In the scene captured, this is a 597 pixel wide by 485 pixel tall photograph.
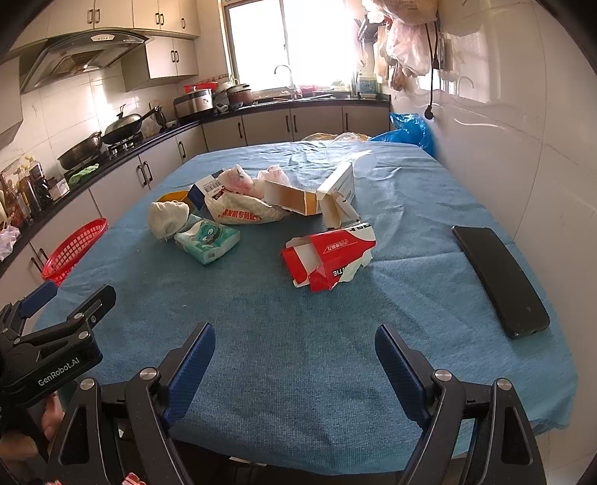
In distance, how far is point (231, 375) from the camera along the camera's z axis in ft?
0.499

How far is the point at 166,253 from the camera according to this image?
0.286 m

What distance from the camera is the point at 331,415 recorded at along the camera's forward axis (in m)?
0.125

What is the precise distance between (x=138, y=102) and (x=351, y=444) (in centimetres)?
238.1

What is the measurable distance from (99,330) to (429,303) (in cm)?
34.9

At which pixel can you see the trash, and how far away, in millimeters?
(330, 253), 213 millimeters

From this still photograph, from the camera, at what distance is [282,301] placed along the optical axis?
0.209 metres

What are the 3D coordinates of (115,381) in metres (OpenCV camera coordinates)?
(-0.165, 0.121, 0.137)

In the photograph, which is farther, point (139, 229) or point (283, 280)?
point (139, 229)

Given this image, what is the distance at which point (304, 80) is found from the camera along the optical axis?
184.7 centimetres

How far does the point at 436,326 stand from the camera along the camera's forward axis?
17.0 cm

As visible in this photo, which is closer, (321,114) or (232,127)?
(321,114)

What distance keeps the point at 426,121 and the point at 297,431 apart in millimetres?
1056

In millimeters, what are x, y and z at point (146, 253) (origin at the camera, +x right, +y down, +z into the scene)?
(-219, 12, 292)

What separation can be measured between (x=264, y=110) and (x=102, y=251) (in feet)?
5.223

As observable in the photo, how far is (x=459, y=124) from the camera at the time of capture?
530 mm

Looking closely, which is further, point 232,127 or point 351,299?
point 232,127

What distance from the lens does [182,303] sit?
0.701 feet
